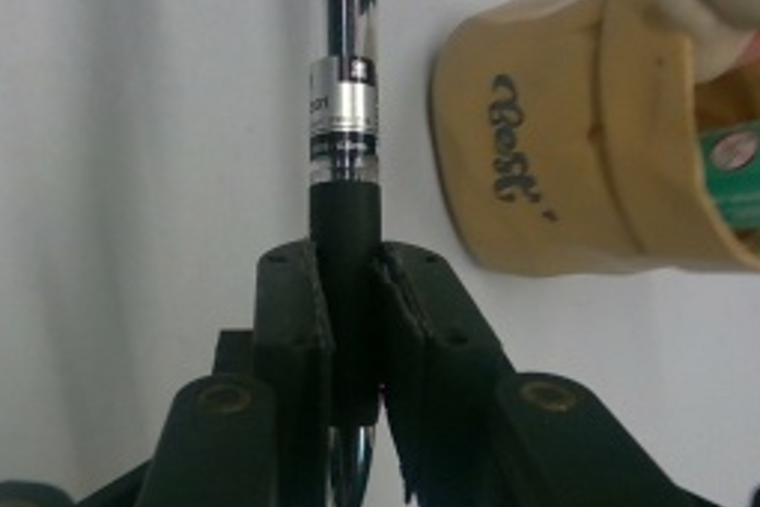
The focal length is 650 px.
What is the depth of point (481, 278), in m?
0.201
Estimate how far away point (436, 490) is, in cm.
7.4
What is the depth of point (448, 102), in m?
0.181
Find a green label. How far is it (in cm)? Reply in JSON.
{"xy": [746, 147], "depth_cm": 14.2}
